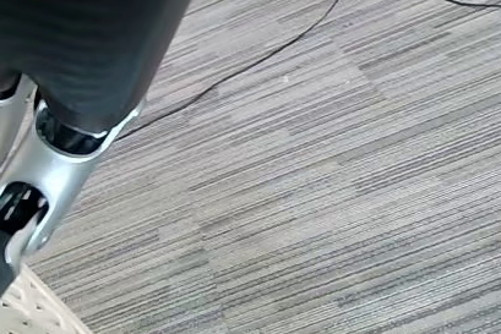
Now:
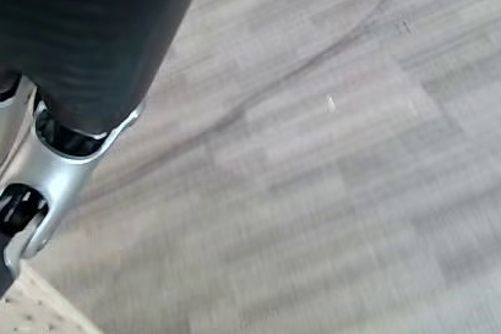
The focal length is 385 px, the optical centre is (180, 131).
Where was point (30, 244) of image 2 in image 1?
on the gripper
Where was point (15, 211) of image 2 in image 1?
on the gripper
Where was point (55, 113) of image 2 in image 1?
on the gripper
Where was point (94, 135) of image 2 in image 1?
on the gripper
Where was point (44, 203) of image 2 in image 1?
on the gripper
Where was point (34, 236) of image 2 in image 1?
on the gripper
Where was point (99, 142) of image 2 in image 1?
on the gripper
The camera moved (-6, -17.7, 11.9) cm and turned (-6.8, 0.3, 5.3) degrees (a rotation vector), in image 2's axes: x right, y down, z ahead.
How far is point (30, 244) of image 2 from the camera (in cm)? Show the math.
In image 1: it moves with the camera, so can't triangulate
Depth by eye ~ 9.7 cm
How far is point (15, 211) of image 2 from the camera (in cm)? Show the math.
In image 1: it moves with the camera, so can't triangulate
Depth by eye ~ 9.6 cm
